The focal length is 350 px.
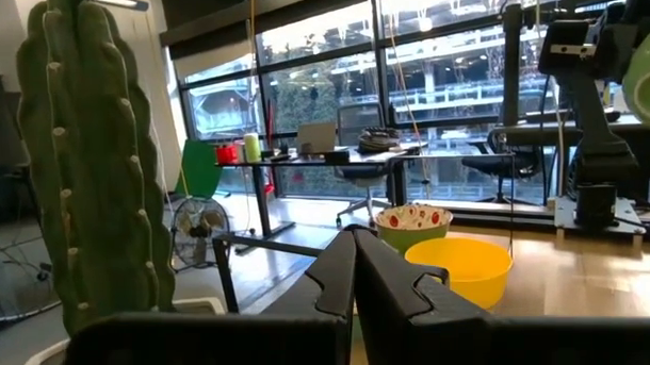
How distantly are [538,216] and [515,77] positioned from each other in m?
0.693

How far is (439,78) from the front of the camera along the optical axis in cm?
307.7

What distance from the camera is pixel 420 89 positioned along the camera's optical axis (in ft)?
10.390

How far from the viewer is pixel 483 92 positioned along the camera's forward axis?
9.683 ft

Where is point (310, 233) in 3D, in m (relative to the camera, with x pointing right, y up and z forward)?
(-0.131, -0.468, 3.146)

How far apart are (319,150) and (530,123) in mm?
1506

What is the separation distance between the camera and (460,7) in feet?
9.345

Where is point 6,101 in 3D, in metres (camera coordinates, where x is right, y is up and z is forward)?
(-2.903, 0.739, 3.113)

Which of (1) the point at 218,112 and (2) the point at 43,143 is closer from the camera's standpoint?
(2) the point at 43,143

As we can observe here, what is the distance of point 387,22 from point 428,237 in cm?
306.7

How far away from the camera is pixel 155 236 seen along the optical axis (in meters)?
0.216

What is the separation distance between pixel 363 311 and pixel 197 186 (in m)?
3.993

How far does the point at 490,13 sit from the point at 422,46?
0.573 meters

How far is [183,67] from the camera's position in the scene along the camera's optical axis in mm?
4012

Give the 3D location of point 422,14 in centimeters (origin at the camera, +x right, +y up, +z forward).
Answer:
(84.1, 145.0, 298.3)

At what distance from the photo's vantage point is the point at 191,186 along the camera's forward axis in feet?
12.598

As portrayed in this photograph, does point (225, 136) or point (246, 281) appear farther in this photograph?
point (225, 136)

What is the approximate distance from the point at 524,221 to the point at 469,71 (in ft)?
8.632

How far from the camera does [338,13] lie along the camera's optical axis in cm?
327.8

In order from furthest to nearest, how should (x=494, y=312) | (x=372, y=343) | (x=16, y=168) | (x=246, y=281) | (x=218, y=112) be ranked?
(x=218, y=112)
(x=16, y=168)
(x=246, y=281)
(x=494, y=312)
(x=372, y=343)

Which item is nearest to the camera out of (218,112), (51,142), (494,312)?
(51,142)

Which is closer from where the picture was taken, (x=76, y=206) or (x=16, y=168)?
(x=76, y=206)

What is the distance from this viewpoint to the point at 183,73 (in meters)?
4.034
